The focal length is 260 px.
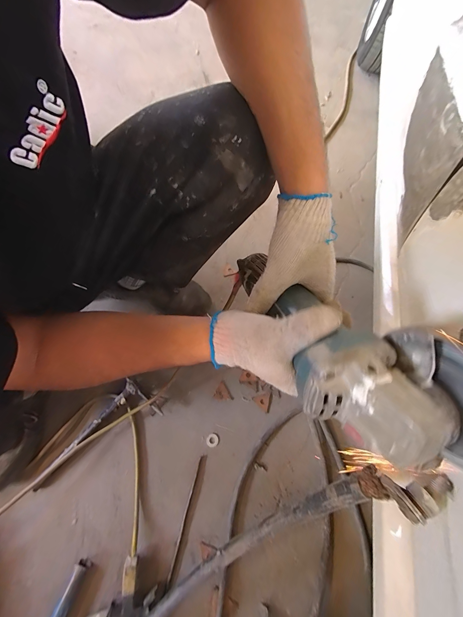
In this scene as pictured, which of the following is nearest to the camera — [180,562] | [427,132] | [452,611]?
[452,611]

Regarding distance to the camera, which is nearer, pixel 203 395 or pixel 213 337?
pixel 213 337

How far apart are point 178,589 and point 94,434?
0.274 meters

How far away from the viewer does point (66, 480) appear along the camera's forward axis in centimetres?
48.6

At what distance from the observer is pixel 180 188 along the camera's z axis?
10.41 inches

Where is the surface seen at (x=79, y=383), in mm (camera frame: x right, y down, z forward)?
(-164, 80, 277)

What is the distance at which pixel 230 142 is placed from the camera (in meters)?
0.238

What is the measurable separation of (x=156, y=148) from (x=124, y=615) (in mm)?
660

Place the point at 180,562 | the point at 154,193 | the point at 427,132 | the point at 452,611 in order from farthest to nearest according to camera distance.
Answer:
the point at 180,562, the point at 427,132, the point at 154,193, the point at 452,611

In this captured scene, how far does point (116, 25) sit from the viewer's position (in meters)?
0.927

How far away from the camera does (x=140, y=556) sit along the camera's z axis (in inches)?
16.93

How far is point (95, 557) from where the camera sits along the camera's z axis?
0.443 metres

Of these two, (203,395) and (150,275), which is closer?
(150,275)

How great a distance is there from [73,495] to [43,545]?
0.271 ft

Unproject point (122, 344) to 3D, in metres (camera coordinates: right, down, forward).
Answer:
(-0.111, 0.036, 0.261)

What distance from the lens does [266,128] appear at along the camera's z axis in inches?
8.98

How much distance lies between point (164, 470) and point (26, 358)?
1.185 feet

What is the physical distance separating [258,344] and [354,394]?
0.076m

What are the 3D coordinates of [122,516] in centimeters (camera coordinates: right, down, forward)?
(-19.4, 37.1, 46.3)

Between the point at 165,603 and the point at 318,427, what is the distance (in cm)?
36.0

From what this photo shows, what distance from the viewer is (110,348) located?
0.853 ft

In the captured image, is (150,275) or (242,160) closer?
(242,160)

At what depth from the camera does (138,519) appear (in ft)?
1.502
